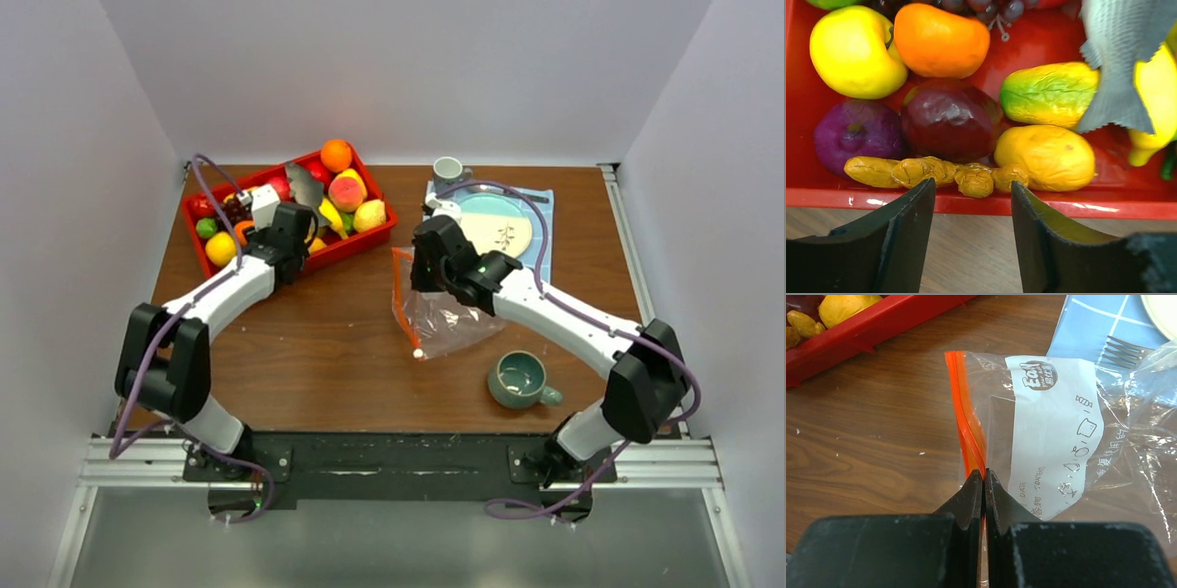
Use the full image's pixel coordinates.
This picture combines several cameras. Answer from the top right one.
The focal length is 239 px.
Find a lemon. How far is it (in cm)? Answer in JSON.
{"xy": [857, 52], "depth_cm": 18.6}
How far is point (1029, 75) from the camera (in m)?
0.210
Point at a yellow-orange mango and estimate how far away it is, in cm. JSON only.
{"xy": [1046, 158], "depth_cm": 18.6}
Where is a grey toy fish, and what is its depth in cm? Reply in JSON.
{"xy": [1126, 55], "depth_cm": 18.1}
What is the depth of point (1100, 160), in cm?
24.8
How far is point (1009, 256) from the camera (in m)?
0.242
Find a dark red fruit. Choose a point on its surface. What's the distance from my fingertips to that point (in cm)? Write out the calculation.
Where the fingertips would meet: pixel (972, 187), depth ≈ 14.8 cm
Dark red fruit: pixel (948, 119), depth ≈ 17.1 cm
Forward = object depth − fingertip depth = 17.1 − 14.8 = 2.3 cm
Right of the fingertips ≈ -1.9 cm
Down from the fingertips ≈ -4.5 cm
Straight-line distance = √(forward² + right² + down²) = √(2.3² + (-1.9)² + (-4.5)²) = 5.4 cm
